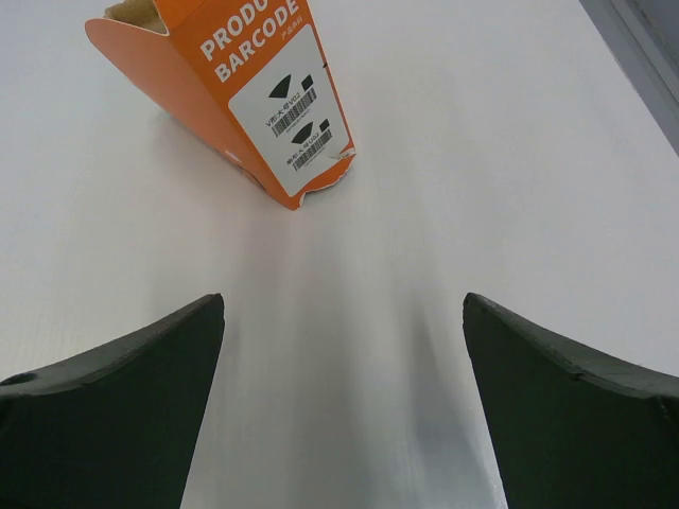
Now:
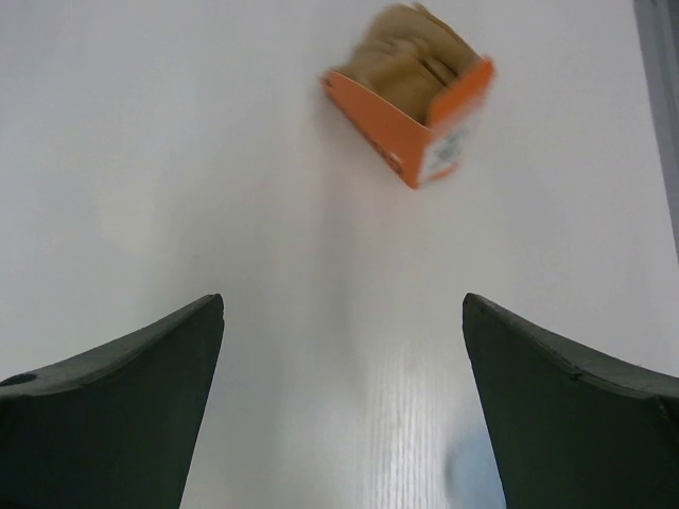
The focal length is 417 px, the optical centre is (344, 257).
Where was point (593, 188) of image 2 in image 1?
[559, 160]
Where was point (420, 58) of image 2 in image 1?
out of view
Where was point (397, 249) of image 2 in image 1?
[270, 299]
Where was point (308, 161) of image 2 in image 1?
[141, 200]
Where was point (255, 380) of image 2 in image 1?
out of view
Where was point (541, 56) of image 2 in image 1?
[448, 28]
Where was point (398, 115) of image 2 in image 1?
[134, 35]
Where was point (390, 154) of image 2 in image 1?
[230, 155]
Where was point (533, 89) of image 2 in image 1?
[444, 62]
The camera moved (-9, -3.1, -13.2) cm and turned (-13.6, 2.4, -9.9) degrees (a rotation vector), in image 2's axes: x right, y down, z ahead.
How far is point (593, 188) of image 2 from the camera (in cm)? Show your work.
Same point in image 1: (559, 160)
Lens distortion: small
Without the rotation = (559, 160) rotated by (13.6, -2.4, 9.9) degrees = (576, 92)
Disparity in y = 92 - 188 = -96 px
Pixels from centre = 92 - 257 = -165 px
Depth = (focal length · move down - pixels from centre · move ahead) / disparity = (417 · (-3.1) - (-165) · (-13.2)) / (-96) = (-1292.7 - 2178) / (-96) = -3470.7 / (-96) = 36.2 cm
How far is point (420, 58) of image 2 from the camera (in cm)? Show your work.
Same point in image 1: out of view, so can't triangulate
Estimated depth ≈ 26.5 cm
